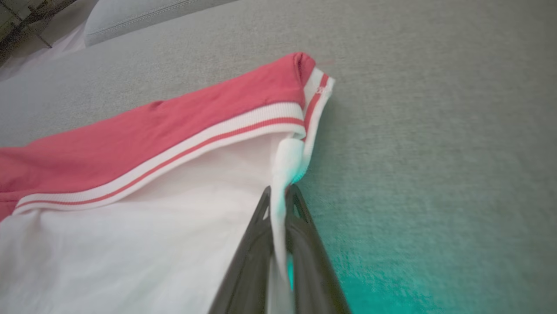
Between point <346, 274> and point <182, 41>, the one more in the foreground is point <346, 274>.
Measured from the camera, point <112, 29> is 0.43 m away.
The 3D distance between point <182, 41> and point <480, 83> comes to 0.25 m.
